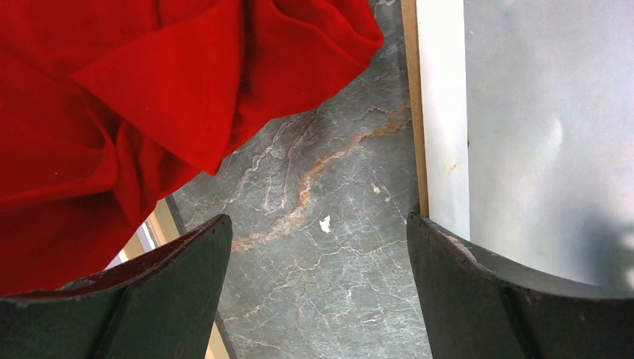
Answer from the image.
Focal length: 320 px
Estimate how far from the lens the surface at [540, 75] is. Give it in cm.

10.8 cm

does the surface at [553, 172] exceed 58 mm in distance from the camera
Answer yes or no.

yes

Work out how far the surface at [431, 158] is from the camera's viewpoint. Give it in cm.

13.5 cm

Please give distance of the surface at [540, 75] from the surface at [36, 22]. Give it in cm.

26.2 cm

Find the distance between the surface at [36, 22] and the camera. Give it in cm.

18.9 cm

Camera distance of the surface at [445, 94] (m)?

0.125 m

